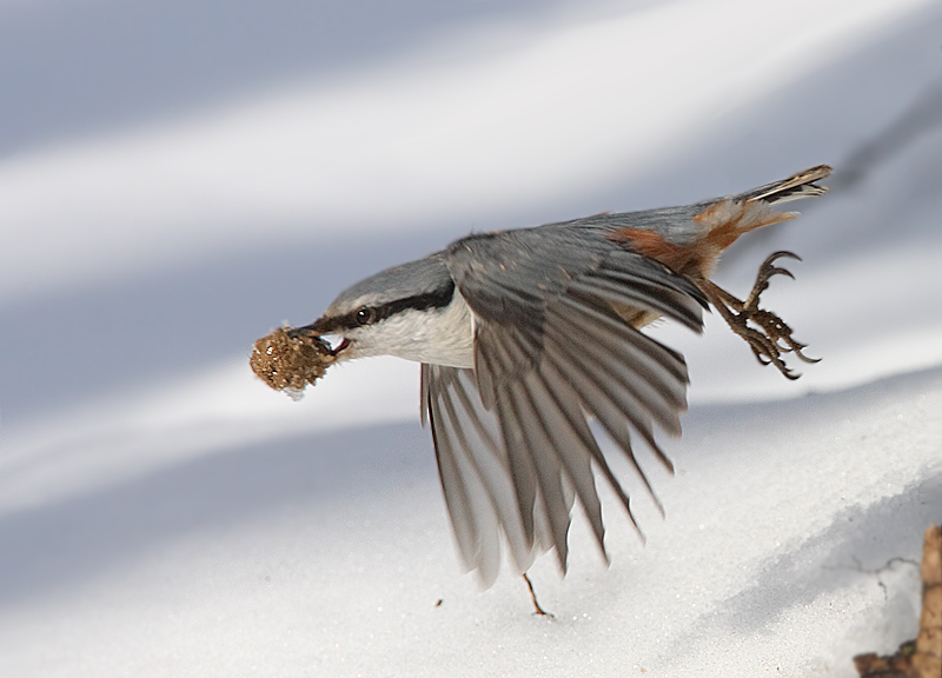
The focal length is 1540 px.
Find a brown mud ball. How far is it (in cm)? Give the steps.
Pixel: (291, 359)
Edge pixels: (249, 363), (334, 356)
Span in pixels = sqrt((334 - 249)^2 + (363 - 356)^2) = 85 px
True span ≈ 2.2 cm
Distance = focal length * true span / span in pixels = 1540 * 2.2 / 85 = 39.9 cm
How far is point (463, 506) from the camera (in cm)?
40.6
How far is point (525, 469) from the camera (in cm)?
35.2
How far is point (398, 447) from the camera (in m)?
0.546
